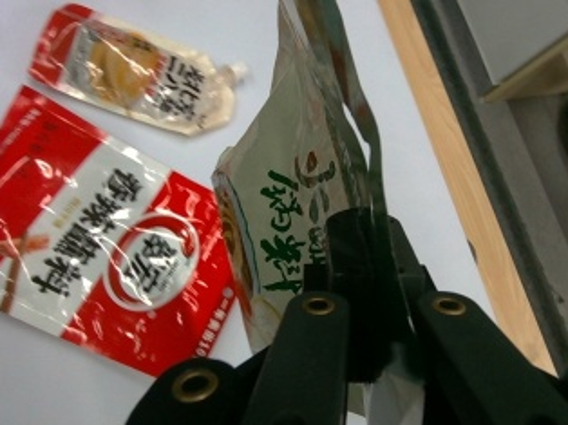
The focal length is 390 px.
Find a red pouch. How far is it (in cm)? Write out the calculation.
Pixel: (84, 245)
Endpoints: (49, 331), (147, 158)
Apparent size = √((147 - 49)² + (331 - 158)²) = 199 px
True size ≈ 15.2 cm
Distance = focal length · true size / apparent size = 390 · 15.2 / 199 = 29.8 cm
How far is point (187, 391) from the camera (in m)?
0.06
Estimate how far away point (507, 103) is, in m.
1.61
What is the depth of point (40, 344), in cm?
27.5
